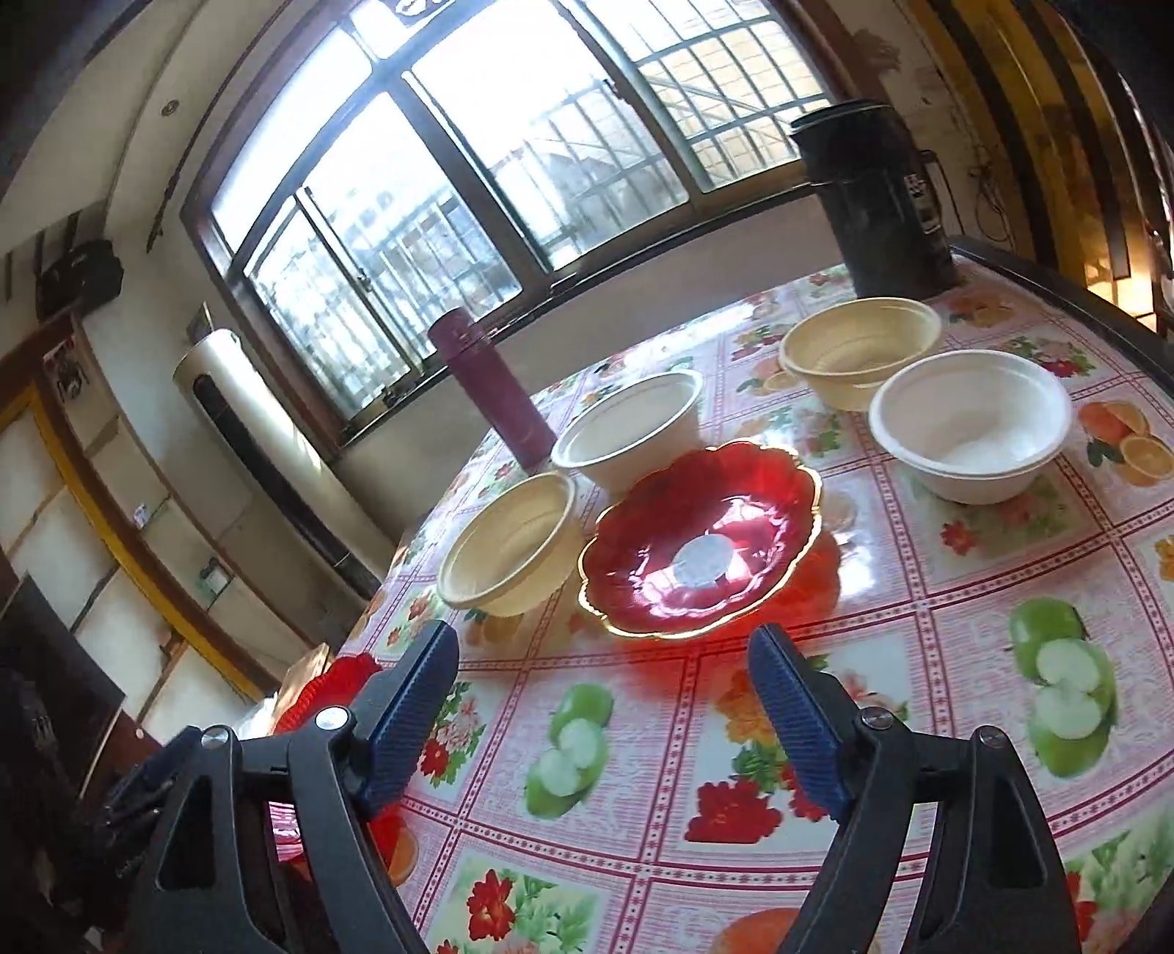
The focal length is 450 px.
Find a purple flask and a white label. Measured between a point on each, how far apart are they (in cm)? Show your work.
Purple flask: at (467, 349), depth ≈ 50.8 cm
White label: at (703, 561), depth ≈ 28.4 cm
Gap across the image ≈ 31.8 cm
Depth gap = 50.8 - 28.4 = 22.4 cm
Straight-line distance = √(gap across the image² + depth gap²) = √(31.8² + 22.4²) = 38.9 cm
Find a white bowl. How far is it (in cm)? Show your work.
Location: (646, 439)
Edge pixels: (576, 468), (702, 391)
Span in the image = √((702 - 576)² + (468 - 391)²) = 148 px
Real span ≈ 11.9 cm
Depth = focal length · real span / span in the image = 450 · 11.9 / 148 = 36.2 cm
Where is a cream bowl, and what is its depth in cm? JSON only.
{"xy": [853, 346], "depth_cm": 35.3}
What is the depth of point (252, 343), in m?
1.652
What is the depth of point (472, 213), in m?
1.308
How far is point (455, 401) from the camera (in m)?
1.673
